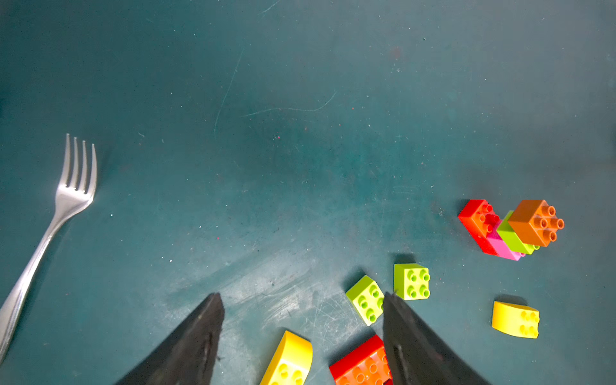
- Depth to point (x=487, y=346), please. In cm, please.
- 27.5 centimetres
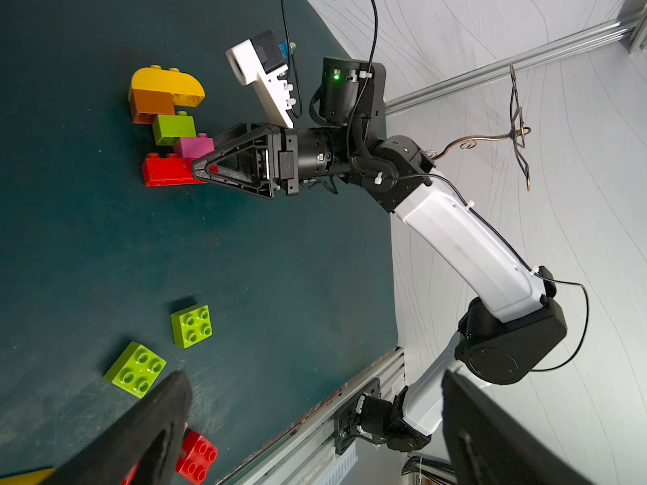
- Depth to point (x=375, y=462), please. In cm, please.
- 61.3 centimetres
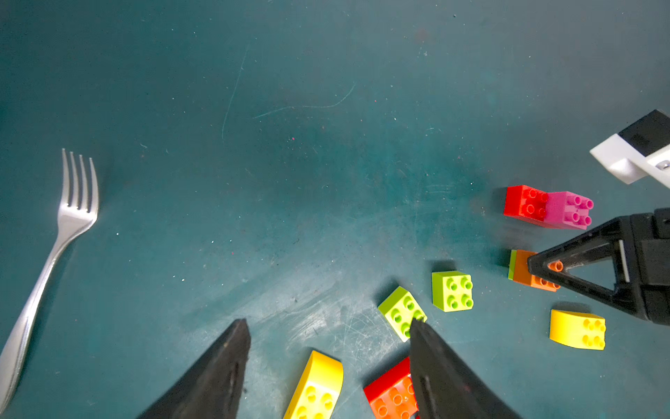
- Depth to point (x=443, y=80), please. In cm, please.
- 25.7 centimetres
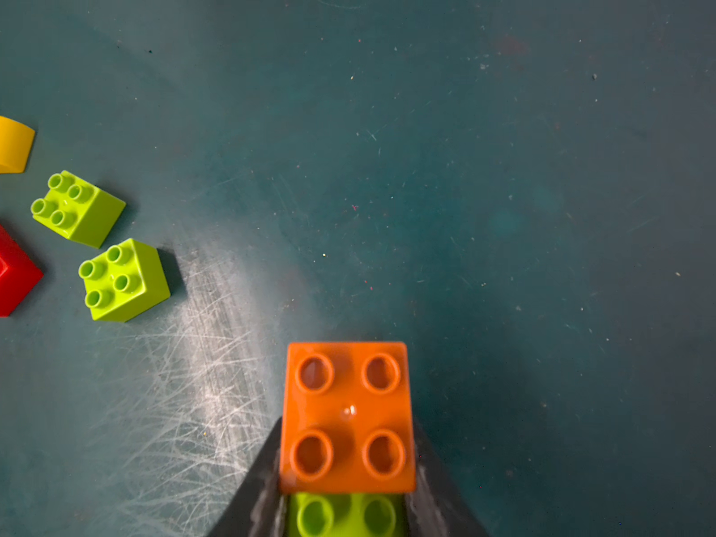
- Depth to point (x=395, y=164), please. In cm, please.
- 18.6 centimetres
